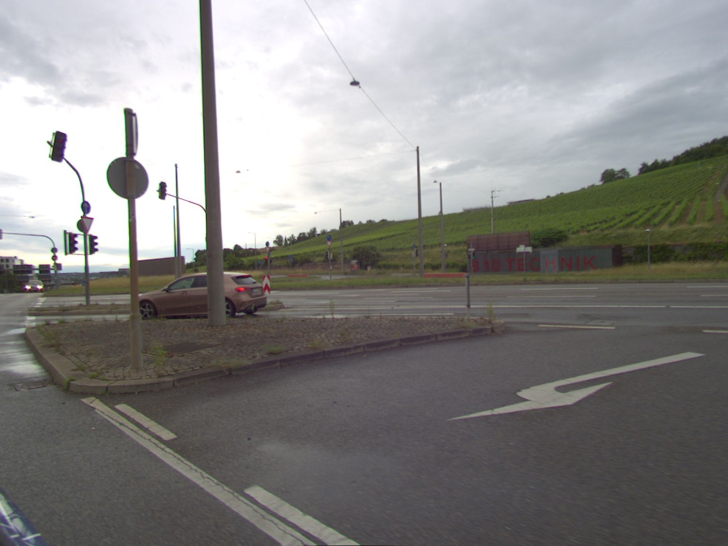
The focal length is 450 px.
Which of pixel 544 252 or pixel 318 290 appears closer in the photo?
pixel 318 290

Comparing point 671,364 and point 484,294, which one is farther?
point 484,294

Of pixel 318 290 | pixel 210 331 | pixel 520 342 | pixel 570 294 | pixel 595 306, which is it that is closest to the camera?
pixel 520 342

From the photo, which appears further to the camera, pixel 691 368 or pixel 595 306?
pixel 595 306

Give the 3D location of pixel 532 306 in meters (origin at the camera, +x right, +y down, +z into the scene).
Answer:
(5.02, 0.98, 13.70)

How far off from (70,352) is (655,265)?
51.7 metres

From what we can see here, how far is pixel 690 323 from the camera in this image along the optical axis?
967 cm

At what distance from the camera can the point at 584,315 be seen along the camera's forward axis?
453 inches

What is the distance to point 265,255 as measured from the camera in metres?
53.0

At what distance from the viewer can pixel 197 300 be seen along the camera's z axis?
1360 centimetres

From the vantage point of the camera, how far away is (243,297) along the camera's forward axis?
13.5m

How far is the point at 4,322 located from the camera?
14.7 metres

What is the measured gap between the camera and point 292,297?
73.2 feet

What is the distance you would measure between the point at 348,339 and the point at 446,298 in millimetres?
10093

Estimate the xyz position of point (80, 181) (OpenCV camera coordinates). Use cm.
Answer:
(-1225, -383, 1934)

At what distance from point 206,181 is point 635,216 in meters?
81.2

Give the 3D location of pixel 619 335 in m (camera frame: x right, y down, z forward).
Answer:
(4.74, 1.13, 8.56)

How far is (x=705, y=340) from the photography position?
7706 mm

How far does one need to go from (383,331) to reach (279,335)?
204cm

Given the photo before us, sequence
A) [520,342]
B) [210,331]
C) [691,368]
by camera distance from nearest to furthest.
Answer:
[691,368], [520,342], [210,331]

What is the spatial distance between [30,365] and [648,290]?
61.0ft

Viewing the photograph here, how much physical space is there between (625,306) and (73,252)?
2024 cm

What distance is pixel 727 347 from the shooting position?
7.11 m
